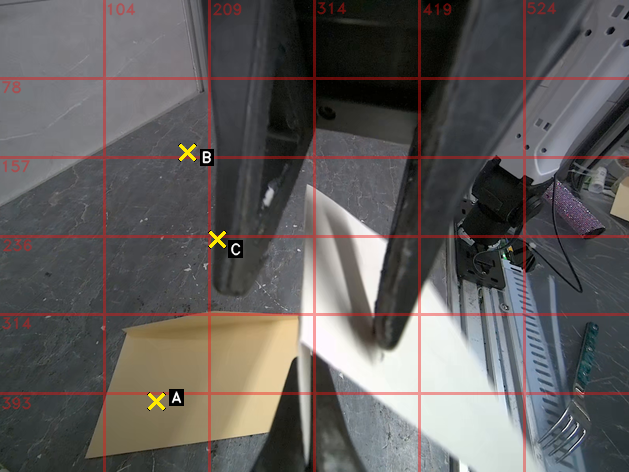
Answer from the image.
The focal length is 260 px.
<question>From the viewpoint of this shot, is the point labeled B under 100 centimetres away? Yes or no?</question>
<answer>yes</answer>
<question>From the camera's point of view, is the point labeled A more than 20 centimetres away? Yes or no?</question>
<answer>yes</answer>
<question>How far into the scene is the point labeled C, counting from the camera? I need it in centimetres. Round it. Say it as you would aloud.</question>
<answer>seven centimetres</answer>
